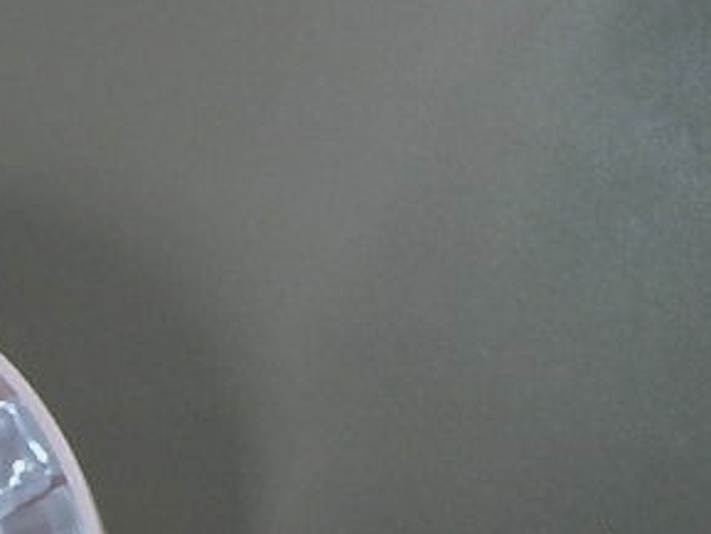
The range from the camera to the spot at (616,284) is 37.5 cm.
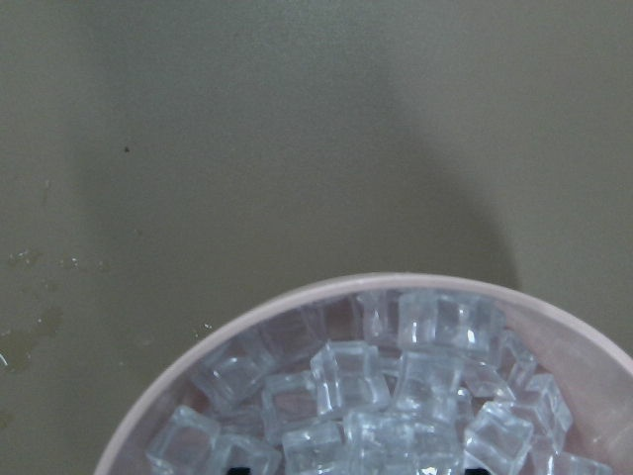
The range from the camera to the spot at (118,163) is 21.9 cm.
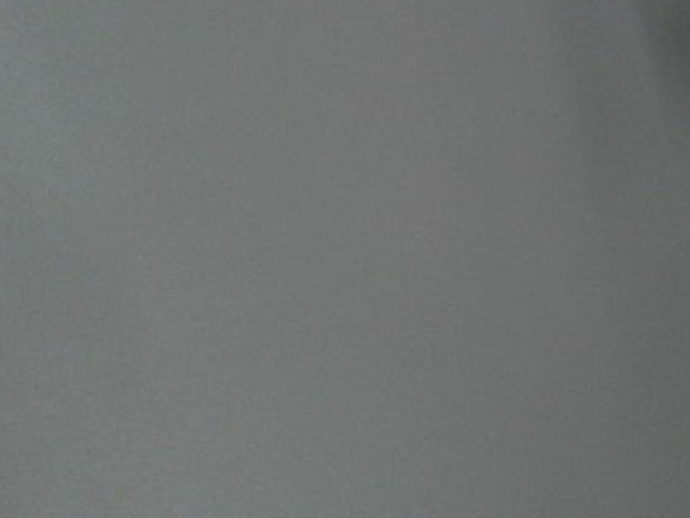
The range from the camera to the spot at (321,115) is 33.6 cm.
